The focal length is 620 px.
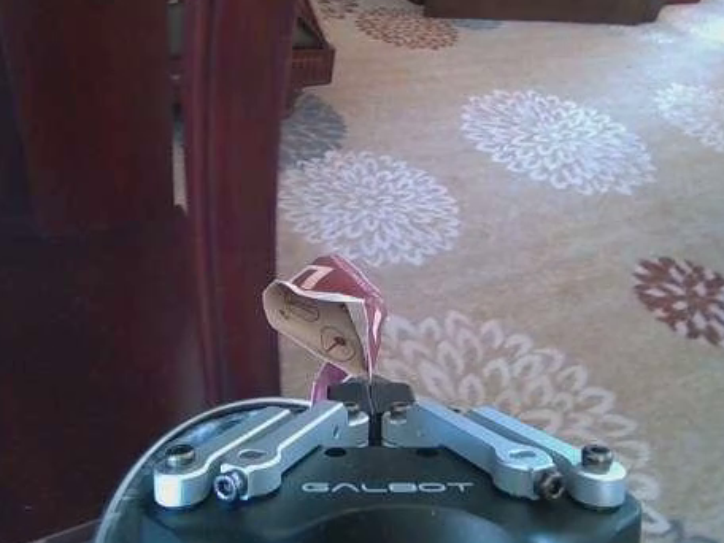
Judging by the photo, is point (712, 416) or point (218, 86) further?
point (712, 416)

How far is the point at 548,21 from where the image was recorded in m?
1.994

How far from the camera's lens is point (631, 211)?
1.232 metres

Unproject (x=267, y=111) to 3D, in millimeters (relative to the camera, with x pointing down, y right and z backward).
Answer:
(-112, -66, -429)

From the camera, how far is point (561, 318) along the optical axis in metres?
0.978

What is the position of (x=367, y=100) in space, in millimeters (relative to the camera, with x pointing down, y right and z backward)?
(-389, 12, -1400)

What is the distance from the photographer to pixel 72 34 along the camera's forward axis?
2.153 ft

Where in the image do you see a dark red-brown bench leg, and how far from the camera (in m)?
(234, 135), 0.432 m

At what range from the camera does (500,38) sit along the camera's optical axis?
182.2 centimetres

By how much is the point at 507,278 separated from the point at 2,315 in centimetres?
72.9

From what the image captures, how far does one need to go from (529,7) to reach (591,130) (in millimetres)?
691

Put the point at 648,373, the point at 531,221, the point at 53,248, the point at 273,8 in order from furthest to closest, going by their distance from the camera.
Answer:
the point at 531,221 → the point at 648,373 → the point at 53,248 → the point at 273,8

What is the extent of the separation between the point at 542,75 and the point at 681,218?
2.007 ft

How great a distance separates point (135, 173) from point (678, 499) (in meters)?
0.796

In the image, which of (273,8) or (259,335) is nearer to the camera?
(273,8)

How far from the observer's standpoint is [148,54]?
713mm

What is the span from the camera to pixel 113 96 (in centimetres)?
72.4

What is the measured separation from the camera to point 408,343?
2.904 ft
